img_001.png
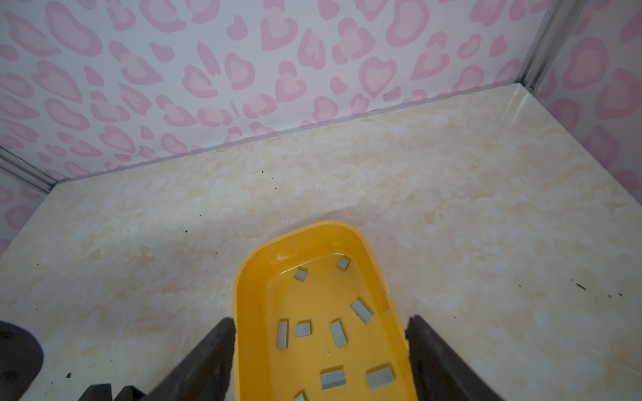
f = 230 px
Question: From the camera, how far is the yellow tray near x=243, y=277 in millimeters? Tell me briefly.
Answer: Depth: 273 mm.

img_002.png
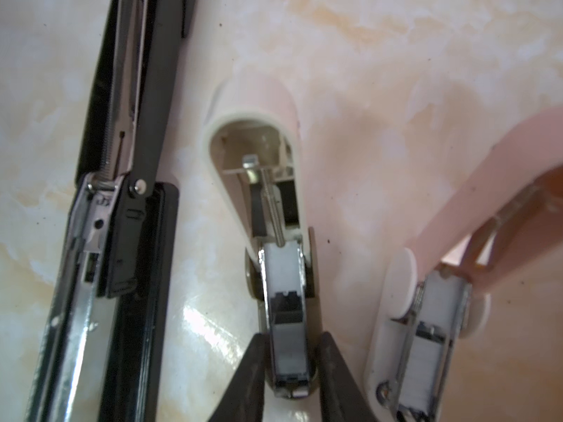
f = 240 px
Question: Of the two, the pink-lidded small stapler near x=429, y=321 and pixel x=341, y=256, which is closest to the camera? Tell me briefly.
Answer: That would be the pink-lidded small stapler near x=429, y=321.

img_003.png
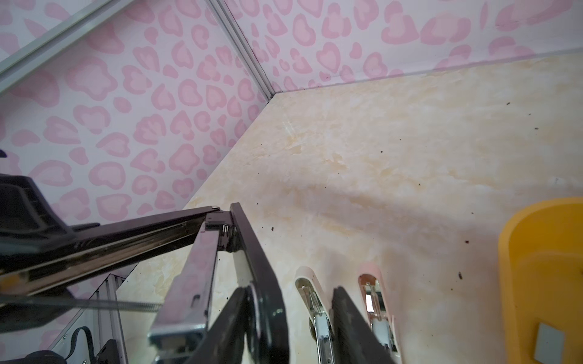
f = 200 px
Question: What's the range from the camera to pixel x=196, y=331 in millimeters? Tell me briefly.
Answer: Approximately 68 mm.

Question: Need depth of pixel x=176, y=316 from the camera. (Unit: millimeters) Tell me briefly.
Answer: The camera is 71 mm from pixel x=176, y=316.

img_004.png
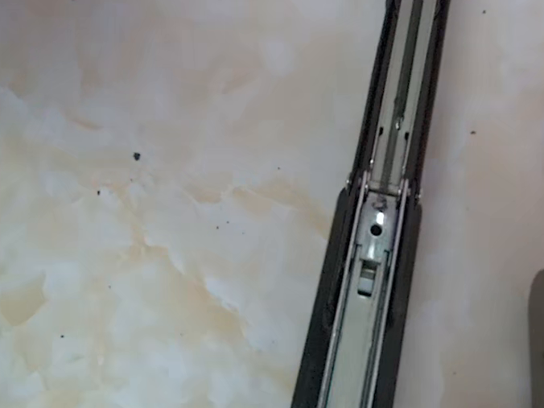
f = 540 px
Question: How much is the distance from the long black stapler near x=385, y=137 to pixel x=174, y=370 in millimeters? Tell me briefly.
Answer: approx 109 mm

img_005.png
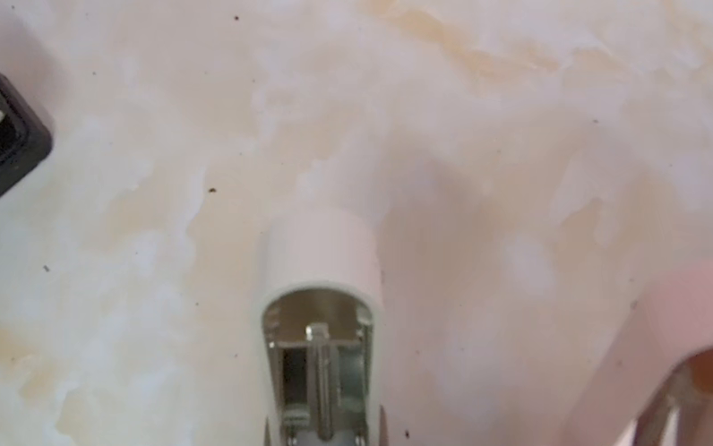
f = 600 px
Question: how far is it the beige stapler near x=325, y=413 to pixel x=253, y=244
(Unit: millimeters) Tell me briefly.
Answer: Roughly 57 mm.

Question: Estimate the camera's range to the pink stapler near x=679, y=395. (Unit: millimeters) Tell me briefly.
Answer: I'd estimate 101 mm.

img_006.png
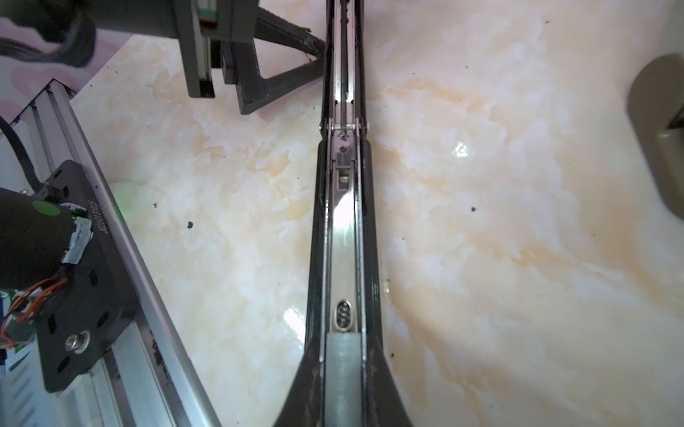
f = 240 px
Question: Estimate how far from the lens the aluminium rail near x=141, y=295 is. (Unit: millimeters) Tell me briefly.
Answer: That's 167 mm.

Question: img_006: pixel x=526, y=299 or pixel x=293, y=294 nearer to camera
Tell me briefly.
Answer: Pixel x=526, y=299, I think.

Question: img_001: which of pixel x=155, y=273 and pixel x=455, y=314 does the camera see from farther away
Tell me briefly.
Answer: I'd go with pixel x=155, y=273.

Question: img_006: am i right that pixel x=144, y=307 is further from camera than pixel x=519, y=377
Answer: yes

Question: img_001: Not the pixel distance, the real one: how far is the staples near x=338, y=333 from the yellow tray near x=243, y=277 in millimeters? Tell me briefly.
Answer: Somewhere around 129 mm.

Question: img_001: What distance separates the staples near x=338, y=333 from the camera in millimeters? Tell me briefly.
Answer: It's 264 mm away.

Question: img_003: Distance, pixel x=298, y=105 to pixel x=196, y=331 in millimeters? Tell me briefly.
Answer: Estimated: 584 mm.

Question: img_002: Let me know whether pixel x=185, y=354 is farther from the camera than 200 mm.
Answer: no

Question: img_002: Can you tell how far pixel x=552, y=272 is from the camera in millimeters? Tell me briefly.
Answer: 97 mm, roughly.

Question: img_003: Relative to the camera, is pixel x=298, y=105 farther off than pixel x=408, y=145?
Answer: yes

